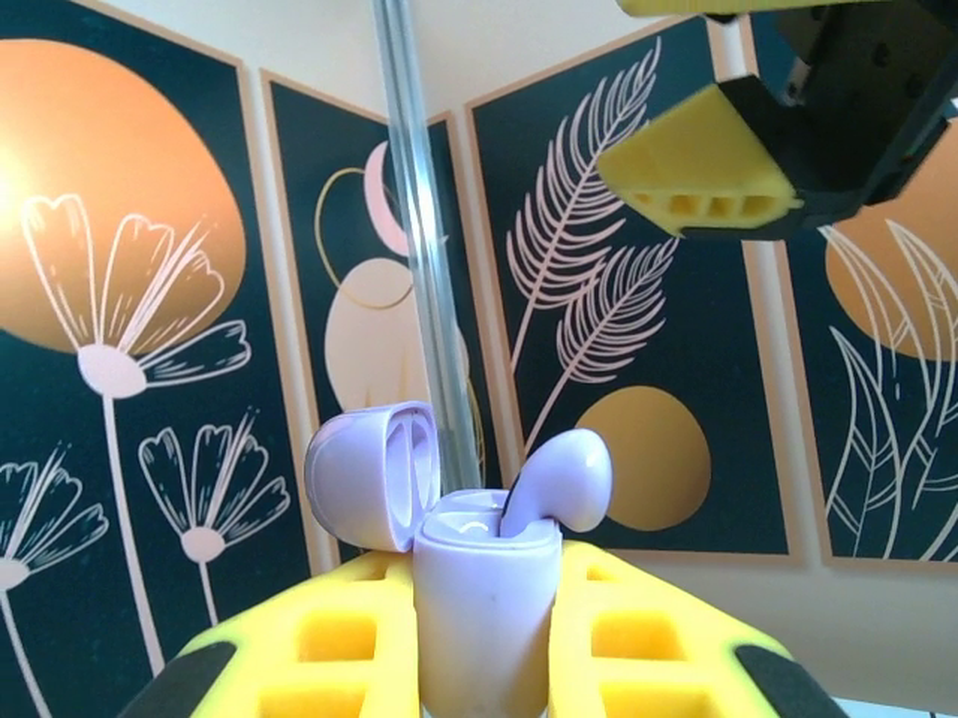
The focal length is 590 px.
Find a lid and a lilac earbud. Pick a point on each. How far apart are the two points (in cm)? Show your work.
Lid: at (370, 456), depth: about 7.9 cm
Lilac earbud: at (563, 485), depth: about 7.8 cm
Gap across the image: about 2.6 cm
Depth gap = 7.9 - 7.8 = 0.1 cm
Total distance = sqrt(gap across the image^2 + depth gap^2) = sqrt(2.6^2 + 0.1^2) = 2.6 cm
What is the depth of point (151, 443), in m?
0.503
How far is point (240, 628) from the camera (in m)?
0.064
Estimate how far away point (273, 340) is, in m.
0.624
